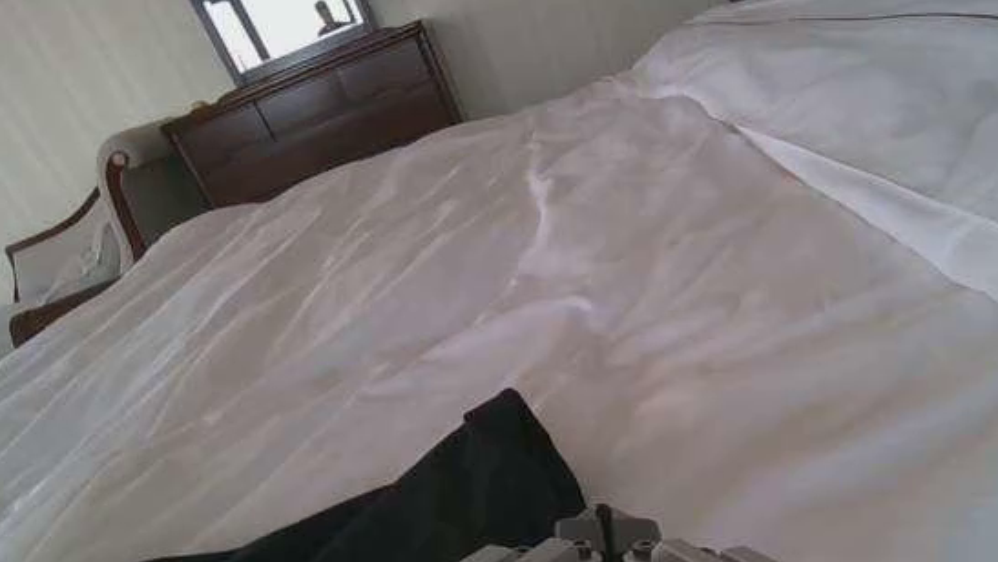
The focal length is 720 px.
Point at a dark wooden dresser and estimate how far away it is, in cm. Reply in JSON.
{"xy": [371, 95], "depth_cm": 288.4}
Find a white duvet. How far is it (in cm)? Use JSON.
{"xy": [769, 374], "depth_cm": 37.2}
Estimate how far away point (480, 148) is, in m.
1.29
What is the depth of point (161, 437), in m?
0.57
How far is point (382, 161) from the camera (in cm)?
150.0
